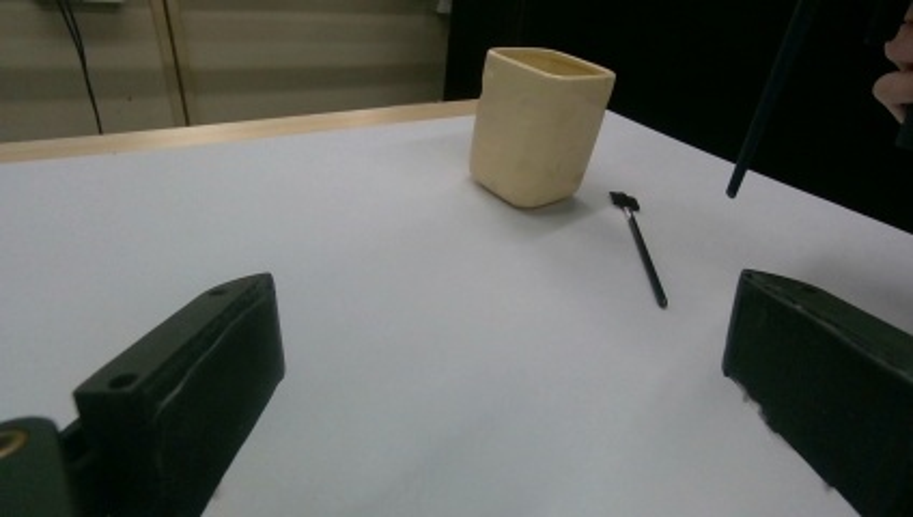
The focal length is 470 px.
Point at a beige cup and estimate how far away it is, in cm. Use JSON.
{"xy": [545, 91], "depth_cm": 33.2}
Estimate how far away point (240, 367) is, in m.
0.072
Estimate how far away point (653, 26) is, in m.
0.964
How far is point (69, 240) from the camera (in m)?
0.274
